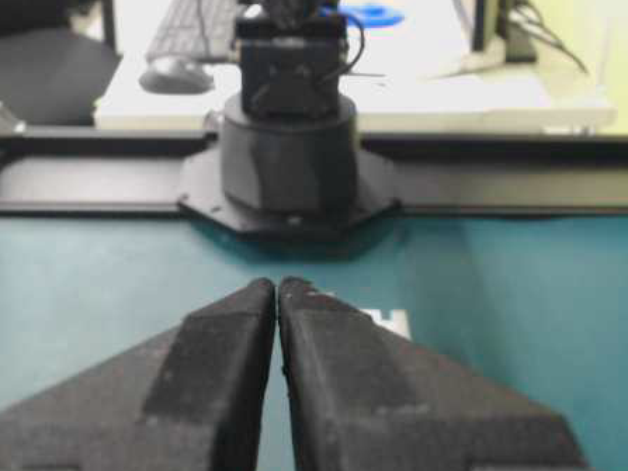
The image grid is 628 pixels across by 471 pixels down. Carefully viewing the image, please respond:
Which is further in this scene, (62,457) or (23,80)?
(23,80)

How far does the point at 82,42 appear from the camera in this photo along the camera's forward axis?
2105mm

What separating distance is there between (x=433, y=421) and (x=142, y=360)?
0.031 meters

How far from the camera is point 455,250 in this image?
2.539ft

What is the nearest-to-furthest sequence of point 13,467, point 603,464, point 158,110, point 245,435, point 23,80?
point 13,467 → point 245,435 → point 603,464 → point 158,110 → point 23,80

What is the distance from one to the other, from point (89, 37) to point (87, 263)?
1.511 m

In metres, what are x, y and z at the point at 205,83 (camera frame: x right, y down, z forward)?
(-0.138, -0.193, 1.171)

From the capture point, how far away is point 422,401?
74mm

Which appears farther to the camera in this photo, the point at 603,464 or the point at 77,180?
the point at 77,180

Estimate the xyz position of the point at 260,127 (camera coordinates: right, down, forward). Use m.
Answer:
(-0.042, -0.085, 0.727)

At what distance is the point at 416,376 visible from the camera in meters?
0.081

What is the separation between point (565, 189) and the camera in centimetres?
88.4

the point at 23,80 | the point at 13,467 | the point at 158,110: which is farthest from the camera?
the point at 23,80

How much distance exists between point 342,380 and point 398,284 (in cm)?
64.5

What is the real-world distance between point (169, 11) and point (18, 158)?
602 mm

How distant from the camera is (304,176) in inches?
29.40

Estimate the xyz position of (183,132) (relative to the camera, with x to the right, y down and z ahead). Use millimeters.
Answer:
(-137, -107, 958)

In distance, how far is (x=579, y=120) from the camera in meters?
1.160

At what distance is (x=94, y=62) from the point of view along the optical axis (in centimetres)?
201.8

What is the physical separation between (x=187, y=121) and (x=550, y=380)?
0.609 meters

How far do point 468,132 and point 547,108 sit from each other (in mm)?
213

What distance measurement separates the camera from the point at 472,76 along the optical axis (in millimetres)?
1240

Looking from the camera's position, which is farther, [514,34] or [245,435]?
[514,34]
